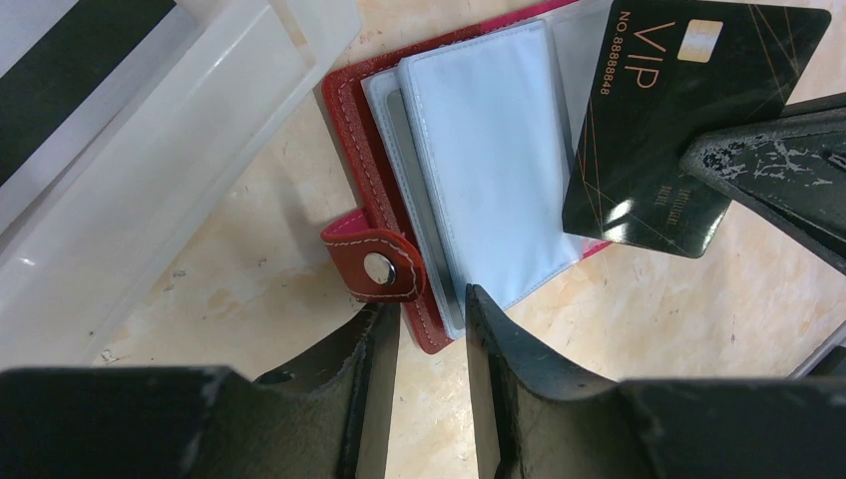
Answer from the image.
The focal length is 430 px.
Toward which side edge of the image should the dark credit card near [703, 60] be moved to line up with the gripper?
left
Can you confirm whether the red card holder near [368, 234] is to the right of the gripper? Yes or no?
no
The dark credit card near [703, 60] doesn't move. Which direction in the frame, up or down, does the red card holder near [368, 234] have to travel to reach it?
up
